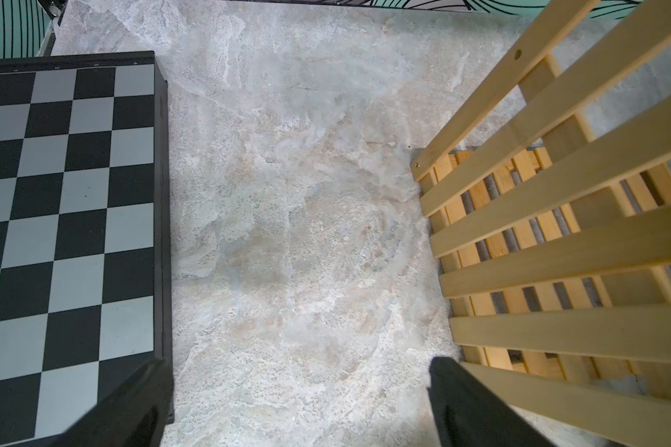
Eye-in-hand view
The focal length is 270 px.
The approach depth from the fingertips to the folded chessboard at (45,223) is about 124 mm.
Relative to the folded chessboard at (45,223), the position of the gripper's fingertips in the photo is lower.
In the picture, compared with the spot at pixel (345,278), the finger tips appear lower.
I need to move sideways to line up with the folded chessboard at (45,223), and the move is 198 mm left.
